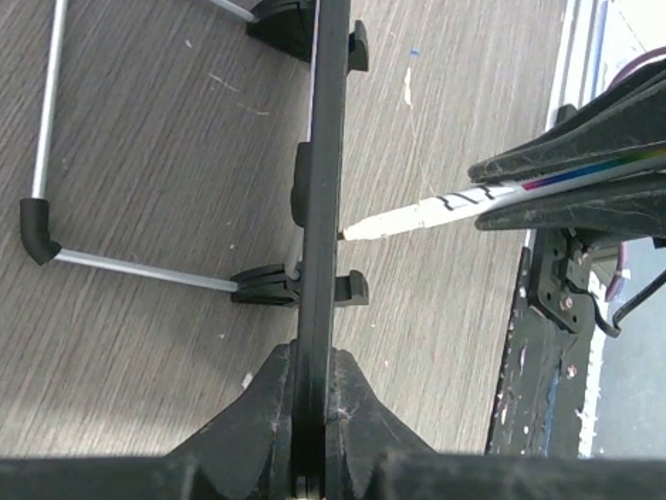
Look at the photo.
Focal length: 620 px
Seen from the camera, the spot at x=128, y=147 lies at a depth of 277 millimeters.
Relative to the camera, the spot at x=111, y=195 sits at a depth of 268 millimeters.
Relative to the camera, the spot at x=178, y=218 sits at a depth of 287 millimeters.
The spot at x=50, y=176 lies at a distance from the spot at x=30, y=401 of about 91 millimeters.
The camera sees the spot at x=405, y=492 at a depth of 32 millimeters.
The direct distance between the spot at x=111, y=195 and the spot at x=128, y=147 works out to 25 millimeters.
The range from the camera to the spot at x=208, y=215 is 298 millimeters.
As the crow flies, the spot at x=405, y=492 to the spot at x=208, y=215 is 275 millimeters.
